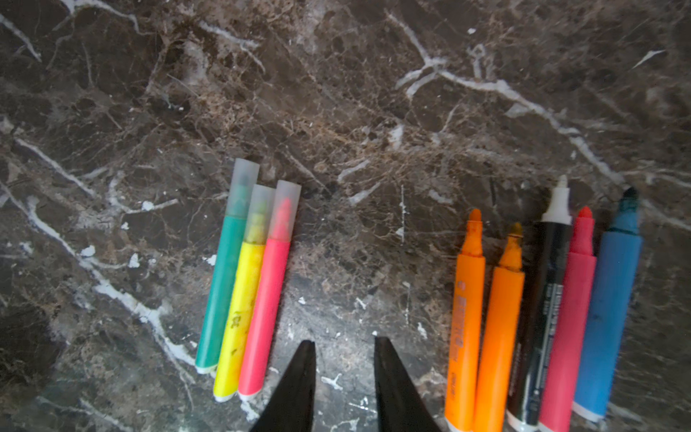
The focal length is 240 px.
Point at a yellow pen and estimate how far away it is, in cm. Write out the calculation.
Location: (248, 273)
Edges: (223, 401), (265, 186)
Span in pixels = sqrt((265 - 223)^2 + (401 - 186)^2) = 219 px
Physical span: about 13.2 cm
Depth = focal length * physical span / span in pixels = 240 * 13.2 / 219 = 14.5 cm
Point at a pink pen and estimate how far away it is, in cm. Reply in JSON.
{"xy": [260, 335], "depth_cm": 15.3}
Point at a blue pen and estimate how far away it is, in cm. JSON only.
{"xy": [620, 246], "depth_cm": 13.3}
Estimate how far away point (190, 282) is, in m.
0.172
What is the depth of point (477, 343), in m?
0.142
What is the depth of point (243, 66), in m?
0.169
